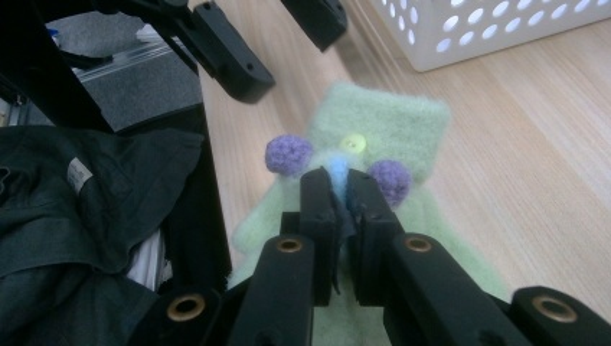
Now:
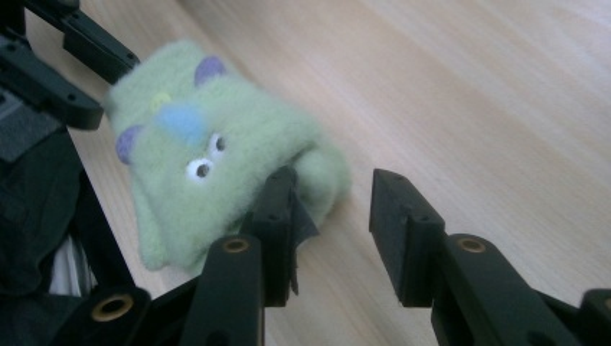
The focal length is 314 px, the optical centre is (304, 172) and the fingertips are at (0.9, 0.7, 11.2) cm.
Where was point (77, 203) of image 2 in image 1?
[176, 202]
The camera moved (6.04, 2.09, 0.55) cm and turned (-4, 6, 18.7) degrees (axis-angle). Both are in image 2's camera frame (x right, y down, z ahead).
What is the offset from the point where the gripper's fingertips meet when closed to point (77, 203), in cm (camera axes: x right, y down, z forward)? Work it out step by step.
Same point in image 1: (176, 202)
Lens distortion: small
With the camera's turn undone = (176, 202) rotated by (4, -6, -18.7) degrees = (152, 228)
Parallax in x = 152 − 77 = 75 px
Pixels from centre = 152 − 304 = -152 px
Depth = (focal length × move right − pixels from centre × move ahead) ÷ parallax = (314 × 6.04 − (-152) × 0.55) ÷ 75 = (1896.56 − (-83.6)) ÷ 75 = 1980.16 ÷ 75 = 26.4 cm
Right of the camera ≈ -19.3 cm
Down from the camera ≈ 2.7 cm
From the fingertips = (right, down, depth) − fingertips = (-19.3, 2.7, 26.4) − (0.9, 0.7, 11.2) = (-20.2, 2.0, 15.2) cm
Would closing now pinch that exact spot? no
